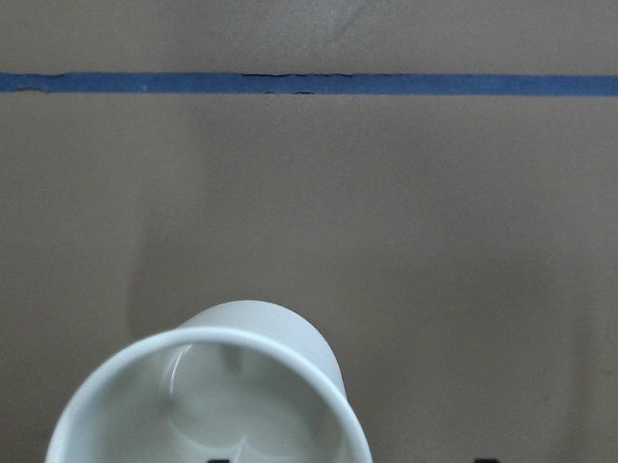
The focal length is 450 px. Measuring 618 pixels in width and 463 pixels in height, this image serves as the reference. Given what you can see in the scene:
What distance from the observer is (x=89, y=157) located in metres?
0.216

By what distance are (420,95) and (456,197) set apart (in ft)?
0.171

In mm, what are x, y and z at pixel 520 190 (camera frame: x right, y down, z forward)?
(101, -19, 214)

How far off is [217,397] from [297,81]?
0.511 ft

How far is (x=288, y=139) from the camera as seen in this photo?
0.707ft

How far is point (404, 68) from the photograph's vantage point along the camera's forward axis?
21.5 centimetres

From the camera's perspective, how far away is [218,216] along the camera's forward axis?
0.707 ft

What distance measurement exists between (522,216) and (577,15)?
0.101 meters

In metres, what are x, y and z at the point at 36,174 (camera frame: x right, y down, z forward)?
(-0.133, -0.027, 0.216)

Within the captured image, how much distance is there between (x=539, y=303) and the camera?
214 millimetres

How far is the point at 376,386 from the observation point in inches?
8.45

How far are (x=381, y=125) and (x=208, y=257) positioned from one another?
0.105 m

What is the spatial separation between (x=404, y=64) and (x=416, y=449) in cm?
18.6

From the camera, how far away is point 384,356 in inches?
8.45

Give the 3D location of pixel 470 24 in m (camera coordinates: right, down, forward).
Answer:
(0.077, -0.099, 0.215)

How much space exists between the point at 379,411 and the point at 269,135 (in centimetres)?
14.3

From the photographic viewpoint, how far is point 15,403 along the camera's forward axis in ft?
0.709

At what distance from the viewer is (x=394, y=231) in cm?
21.5
